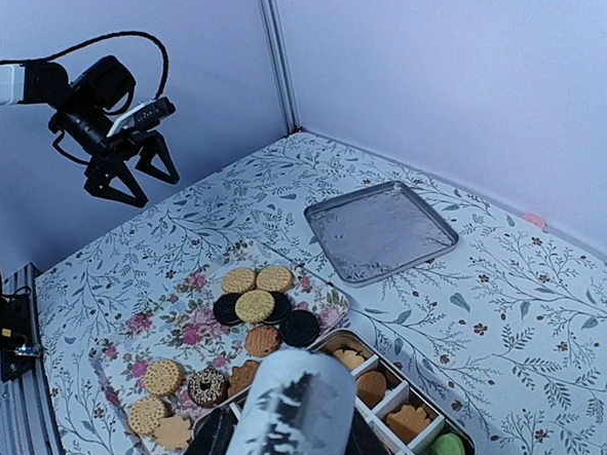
If the left half of the photo were blacked out, could you still see the part of the floral tray @ 179,329?
Answer: No.
Poking the floral tray @ 179,329 so it moves toward the image's vertical centre line: left or right side?
Answer: Left.
